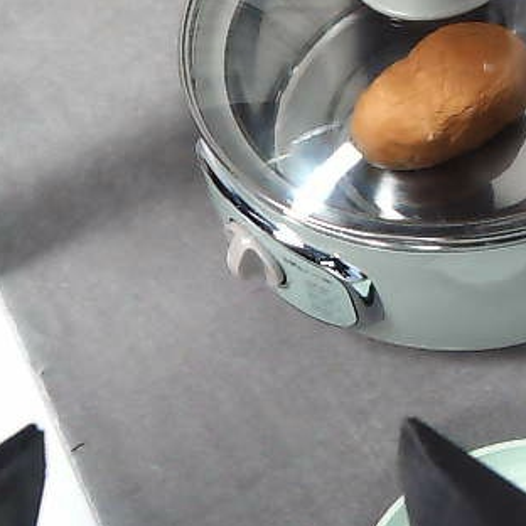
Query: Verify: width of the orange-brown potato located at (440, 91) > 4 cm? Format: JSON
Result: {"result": true}
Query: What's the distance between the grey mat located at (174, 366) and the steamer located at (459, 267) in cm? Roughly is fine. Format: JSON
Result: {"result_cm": 20}
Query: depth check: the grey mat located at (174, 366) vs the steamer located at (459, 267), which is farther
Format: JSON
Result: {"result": "grey mat"}
